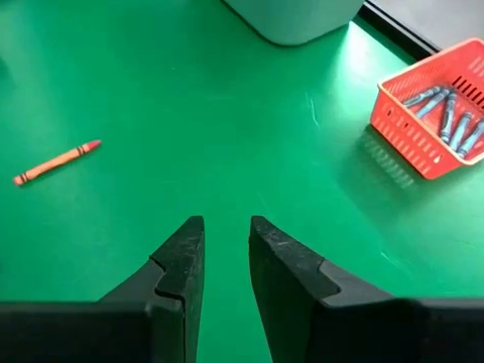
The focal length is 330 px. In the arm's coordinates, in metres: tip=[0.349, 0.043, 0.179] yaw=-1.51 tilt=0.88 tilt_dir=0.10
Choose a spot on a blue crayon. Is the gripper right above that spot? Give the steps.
Blue crayon: at (482, 125)
Going straight down, the gripper lands at: (222, 313)
Gap right in the image ≈ 0.291 m
Gap up in the image ≈ 0.193 m
Image right, in the arm's axes = (cos(yaw), sin(yaw)) = (cos(-1.51), sin(-1.51)) = (0.061, -0.998)
Image up, in the arm's axes = (-sin(yaw), cos(yaw)) = (0.998, 0.061)
Move = gap right · image right + gap up · image up = 0.291 · (0.061, -0.998) + 0.193 · (0.998, 0.061) = (0.210, -0.279) m
New position = tip + move = (0.349, 0.043) + (0.210, -0.279) = (0.559, -0.236) m
Length of the move = √(0.210² + (-0.279)²) = 0.349 m
Lined up (within 0.02 m)? 0.349 ≥ 0.02, so no
